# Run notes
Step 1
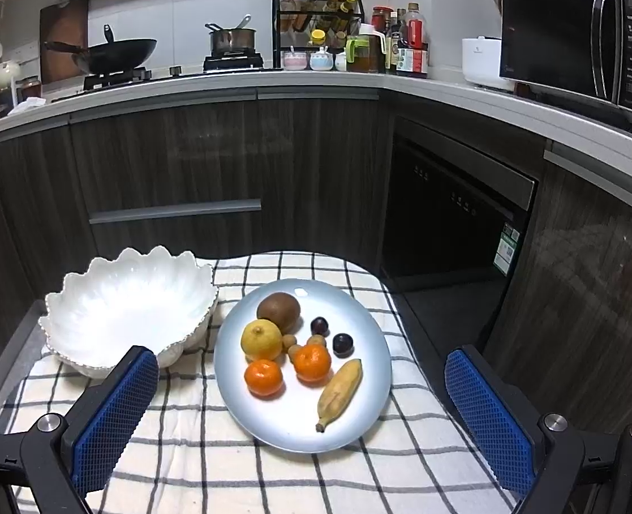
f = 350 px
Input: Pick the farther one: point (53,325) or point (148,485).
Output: point (53,325)
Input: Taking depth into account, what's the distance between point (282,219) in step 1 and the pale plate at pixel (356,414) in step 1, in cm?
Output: 82.3
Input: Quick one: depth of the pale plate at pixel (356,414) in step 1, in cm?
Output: 37.8
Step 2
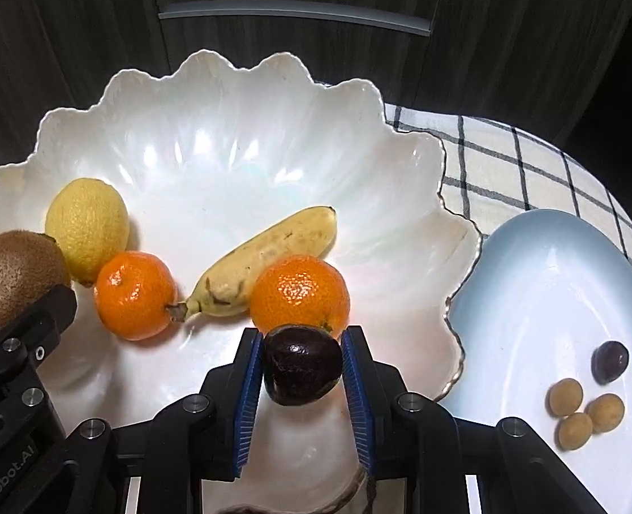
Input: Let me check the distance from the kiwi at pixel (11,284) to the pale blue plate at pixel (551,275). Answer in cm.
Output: 31.8
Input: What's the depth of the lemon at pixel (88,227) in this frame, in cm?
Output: 15.8
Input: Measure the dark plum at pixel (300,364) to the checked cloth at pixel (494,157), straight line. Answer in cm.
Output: 27.0
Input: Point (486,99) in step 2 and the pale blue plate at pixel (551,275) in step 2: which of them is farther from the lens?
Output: point (486,99) in step 2
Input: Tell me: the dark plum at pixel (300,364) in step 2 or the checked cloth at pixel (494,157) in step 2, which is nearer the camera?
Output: dark plum
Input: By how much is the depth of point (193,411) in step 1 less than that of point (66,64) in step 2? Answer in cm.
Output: 31.2
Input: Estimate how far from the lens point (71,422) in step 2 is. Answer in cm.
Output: 13.3
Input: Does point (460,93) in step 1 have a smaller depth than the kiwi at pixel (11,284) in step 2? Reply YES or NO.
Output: NO
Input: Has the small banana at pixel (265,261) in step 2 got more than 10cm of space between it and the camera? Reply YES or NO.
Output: YES
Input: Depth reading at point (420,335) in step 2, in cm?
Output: 14.6
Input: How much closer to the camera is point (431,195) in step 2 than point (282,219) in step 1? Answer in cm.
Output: 94.7
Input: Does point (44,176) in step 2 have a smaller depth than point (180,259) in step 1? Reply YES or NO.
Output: YES
